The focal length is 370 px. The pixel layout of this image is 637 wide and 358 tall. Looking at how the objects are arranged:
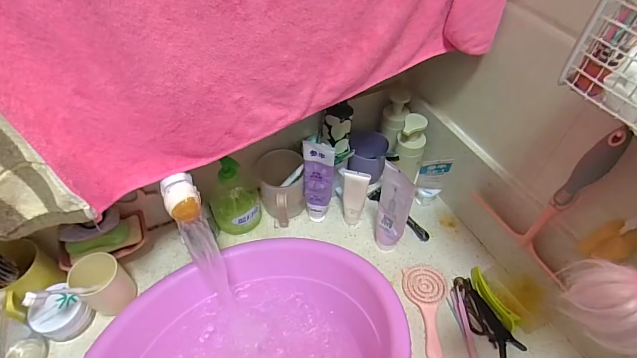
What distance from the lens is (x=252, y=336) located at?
600mm

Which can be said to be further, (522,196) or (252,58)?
(522,196)

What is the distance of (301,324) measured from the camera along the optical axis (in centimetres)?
61.0

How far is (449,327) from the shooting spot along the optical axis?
1.874 ft

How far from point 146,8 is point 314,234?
1.526ft

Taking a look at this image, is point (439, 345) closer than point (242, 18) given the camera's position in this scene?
No

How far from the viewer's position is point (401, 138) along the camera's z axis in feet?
2.219

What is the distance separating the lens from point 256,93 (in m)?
0.425

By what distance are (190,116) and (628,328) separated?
1.297ft

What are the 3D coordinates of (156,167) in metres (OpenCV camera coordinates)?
(-0.195, -0.013, 0.449)

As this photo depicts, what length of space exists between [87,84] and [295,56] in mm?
206

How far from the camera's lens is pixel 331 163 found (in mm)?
588

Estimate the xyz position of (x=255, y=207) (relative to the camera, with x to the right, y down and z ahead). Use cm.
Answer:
(-11.2, 5.1, 65.8)

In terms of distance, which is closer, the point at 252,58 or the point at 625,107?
the point at 625,107

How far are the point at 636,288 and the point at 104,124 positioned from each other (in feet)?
1.498

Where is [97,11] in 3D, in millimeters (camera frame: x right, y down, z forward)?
(-173, -132, 294)

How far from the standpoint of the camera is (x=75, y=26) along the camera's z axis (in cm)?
31.1

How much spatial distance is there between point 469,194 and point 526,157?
0.431ft

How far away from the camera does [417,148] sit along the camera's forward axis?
2.212 feet

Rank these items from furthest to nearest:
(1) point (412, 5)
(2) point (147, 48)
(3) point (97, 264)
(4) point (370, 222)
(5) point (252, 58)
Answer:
(4) point (370, 222) → (3) point (97, 264) → (1) point (412, 5) → (5) point (252, 58) → (2) point (147, 48)

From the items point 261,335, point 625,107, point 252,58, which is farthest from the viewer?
point 261,335

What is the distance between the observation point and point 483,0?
458 millimetres

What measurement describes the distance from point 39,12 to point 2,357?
20.25 inches
